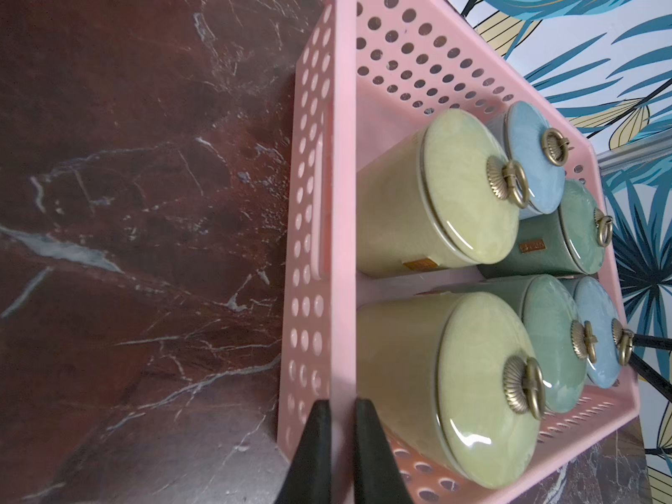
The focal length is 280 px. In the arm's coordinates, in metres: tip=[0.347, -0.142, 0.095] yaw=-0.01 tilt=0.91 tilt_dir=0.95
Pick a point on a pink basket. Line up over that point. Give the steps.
Pink basket: pixel (393, 56)
Where the gripper would land: (295, 391)
Error right in the image ≈ 0.065 m
Error up in the image ≈ 0.198 m
Image right, in the arm's axes = (cos(yaw), sin(yaw)) = (cos(-0.01), sin(-0.01)) = (1.000, -0.010)
Image up, in the arm's axes = (-sin(yaw), cos(yaw)) = (0.010, 1.000)
Move = error right × image right + error up × image up = 0.065 × (1.000, -0.010) + 0.198 × (0.010, 1.000) = (0.067, 0.197) m
Goal = tip + move = (0.347, -0.142) + (0.067, 0.197) = (0.414, 0.055) m
Length of the move = √(0.067² + 0.197²) = 0.208 m
Lined up already (within 0.02 m)? 0.208 ≥ 0.02, so no
